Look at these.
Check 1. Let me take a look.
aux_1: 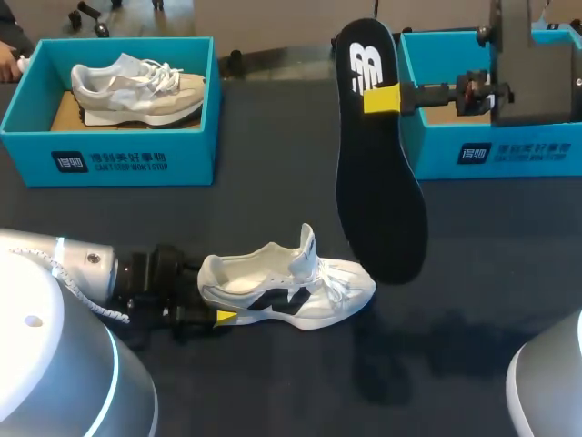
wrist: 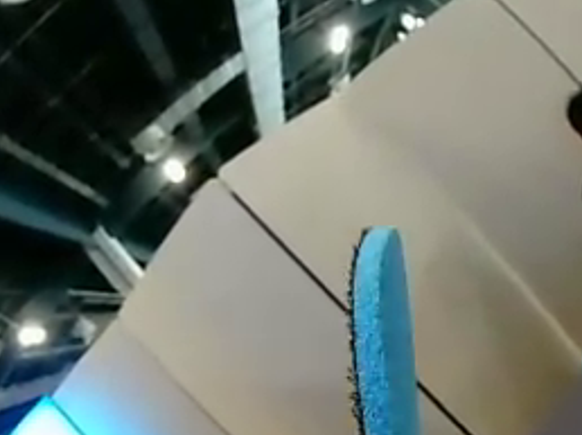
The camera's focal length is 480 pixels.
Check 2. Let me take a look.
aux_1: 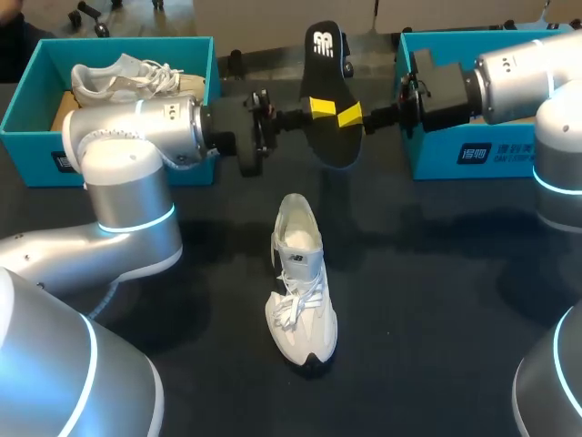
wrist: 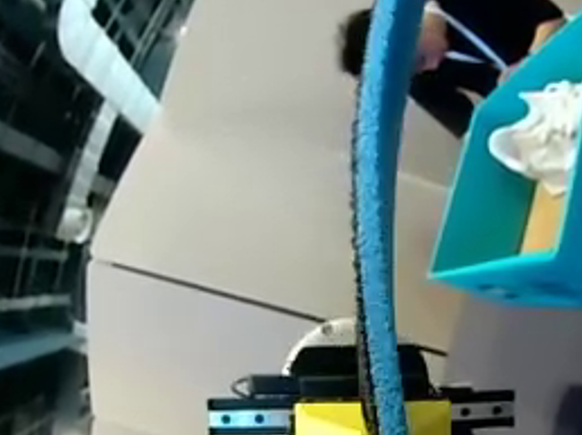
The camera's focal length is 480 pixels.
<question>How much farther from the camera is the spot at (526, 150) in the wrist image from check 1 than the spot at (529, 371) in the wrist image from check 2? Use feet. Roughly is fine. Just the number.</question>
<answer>4</answer>
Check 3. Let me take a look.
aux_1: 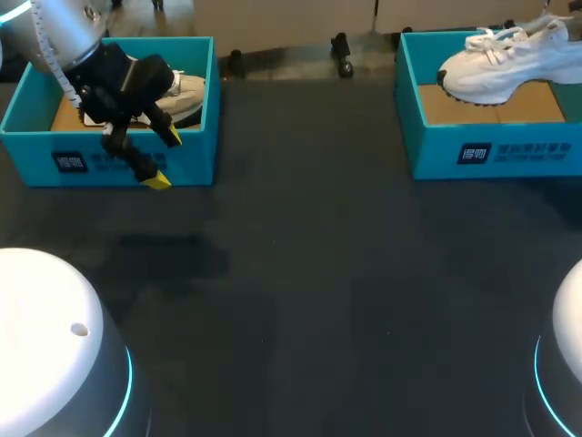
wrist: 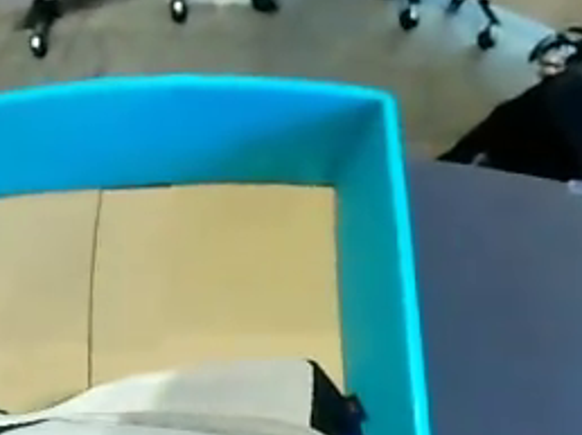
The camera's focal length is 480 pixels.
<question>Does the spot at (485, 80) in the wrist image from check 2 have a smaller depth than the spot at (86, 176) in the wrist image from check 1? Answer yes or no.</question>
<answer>Yes.</answer>
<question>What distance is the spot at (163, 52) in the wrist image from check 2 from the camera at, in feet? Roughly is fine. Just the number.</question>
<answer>19</answer>
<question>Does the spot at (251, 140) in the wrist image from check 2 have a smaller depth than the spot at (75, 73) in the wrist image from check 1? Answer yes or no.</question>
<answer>Yes.</answer>
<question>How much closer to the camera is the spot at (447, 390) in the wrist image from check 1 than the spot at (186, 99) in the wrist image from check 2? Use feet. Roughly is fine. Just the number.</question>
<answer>1</answer>
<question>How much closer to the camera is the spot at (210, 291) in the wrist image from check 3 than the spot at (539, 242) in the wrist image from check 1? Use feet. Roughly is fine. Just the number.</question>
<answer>5</answer>
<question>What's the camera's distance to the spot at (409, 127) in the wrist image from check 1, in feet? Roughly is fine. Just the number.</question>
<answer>6</answer>
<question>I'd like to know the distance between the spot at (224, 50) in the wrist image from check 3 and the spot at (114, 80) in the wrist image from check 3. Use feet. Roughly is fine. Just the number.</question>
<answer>4</answer>
